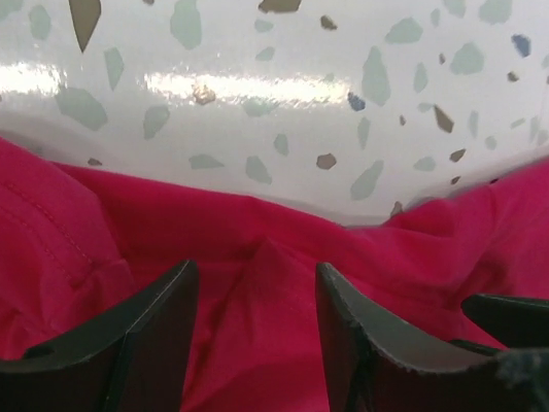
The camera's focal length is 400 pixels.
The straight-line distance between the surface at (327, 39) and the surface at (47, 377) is 17.1 cm.
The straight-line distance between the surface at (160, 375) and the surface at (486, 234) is 17.4 cm.
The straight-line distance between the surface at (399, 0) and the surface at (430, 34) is 2.4 cm.
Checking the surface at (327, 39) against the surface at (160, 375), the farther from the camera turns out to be the surface at (327, 39).
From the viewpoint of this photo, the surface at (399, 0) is 18.9 cm away.
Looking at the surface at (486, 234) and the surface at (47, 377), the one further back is the surface at (486, 234).
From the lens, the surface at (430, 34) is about 19.8 cm away.
